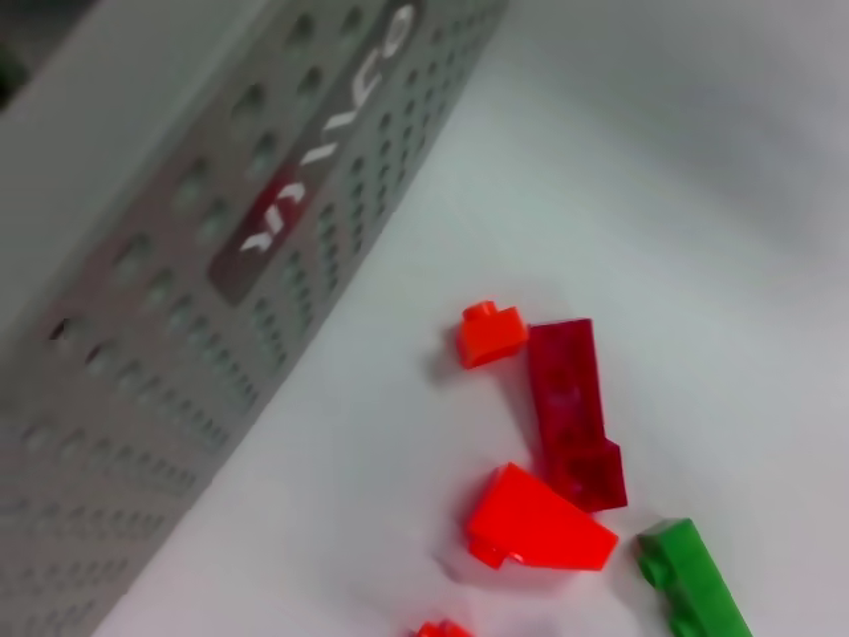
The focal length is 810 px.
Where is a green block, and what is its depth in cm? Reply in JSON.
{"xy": [690, 584], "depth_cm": 18.7}
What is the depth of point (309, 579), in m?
0.198
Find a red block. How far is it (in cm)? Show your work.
Location: (533, 519)
Edges: (478, 500), (591, 571)
Size in pixels = √((591 - 478)² + (571 - 500)²) = 133 px
True size ≈ 3.1 cm
Depth = focal length × true size / size in pixels = 810 × 3.1 / 133 = 18.9 cm
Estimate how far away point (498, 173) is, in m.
0.226
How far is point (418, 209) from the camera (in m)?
0.222
